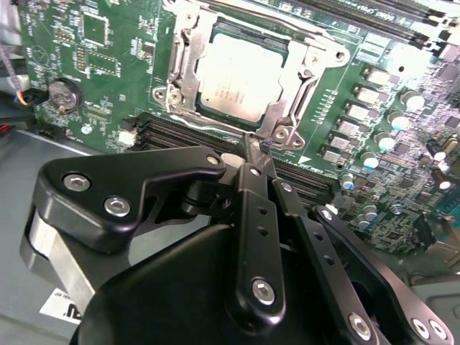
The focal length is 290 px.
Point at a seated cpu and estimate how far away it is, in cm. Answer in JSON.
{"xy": [241, 78], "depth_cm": 15.9}
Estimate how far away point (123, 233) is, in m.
0.069
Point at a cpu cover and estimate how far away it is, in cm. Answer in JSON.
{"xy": [284, 118], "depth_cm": 17.0}
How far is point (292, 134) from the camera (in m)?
0.177
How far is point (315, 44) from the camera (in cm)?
14.6
